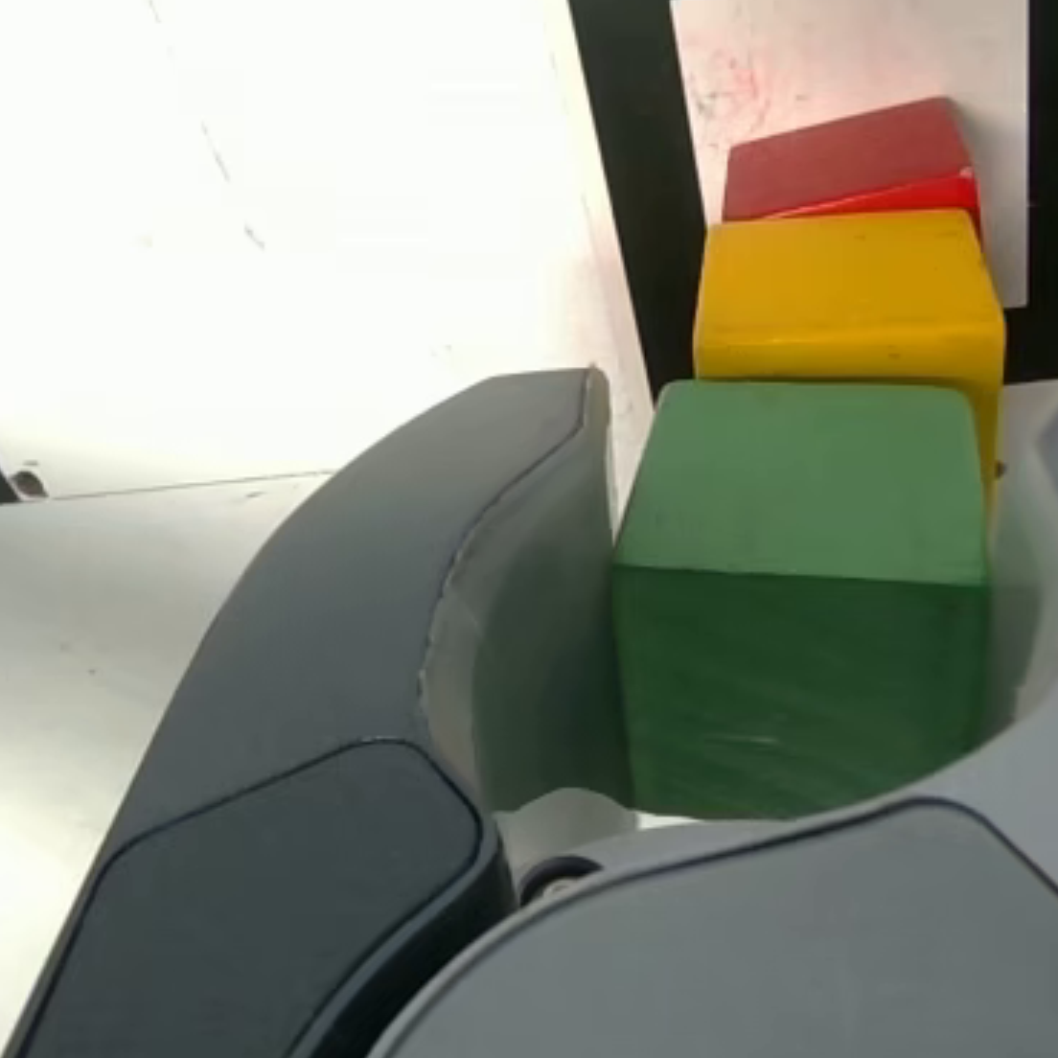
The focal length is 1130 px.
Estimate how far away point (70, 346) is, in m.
0.260
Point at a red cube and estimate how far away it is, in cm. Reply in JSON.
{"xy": [889, 159], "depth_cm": 18.5}
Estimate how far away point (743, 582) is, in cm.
11.6
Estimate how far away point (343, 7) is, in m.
0.208
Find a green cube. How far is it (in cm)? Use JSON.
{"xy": [800, 562], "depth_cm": 11.5}
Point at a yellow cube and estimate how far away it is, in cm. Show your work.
Pixel: (832, 297)
Edge pixels: (698, 327), (1002, 351)
Span in pixels = √((1002 - 698)² + (351 - 327)²) = 305 px
Physical span ≈ 3.9 cm
Distance = focal length × physical span / span in pixels = 1130 × 3.9 / 305 = 14.4 cm
